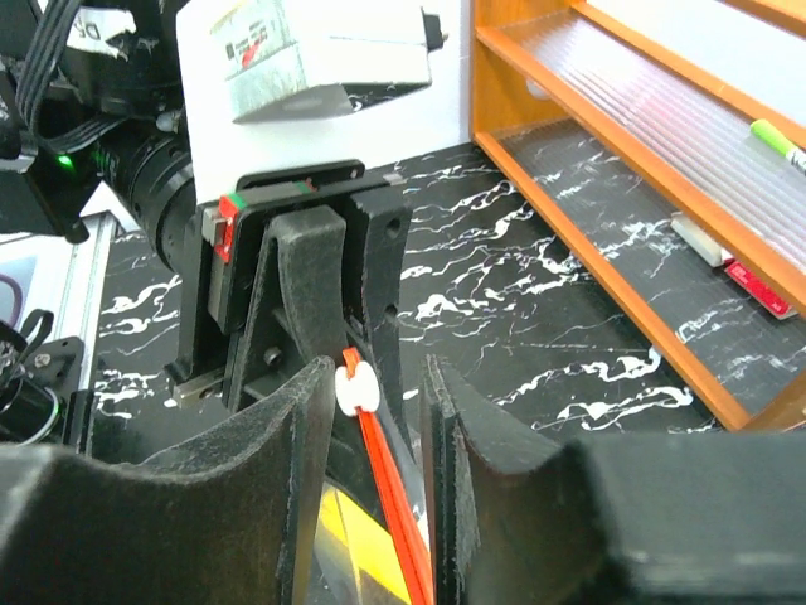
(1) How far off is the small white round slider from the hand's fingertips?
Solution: I estimate 2.2 cm.
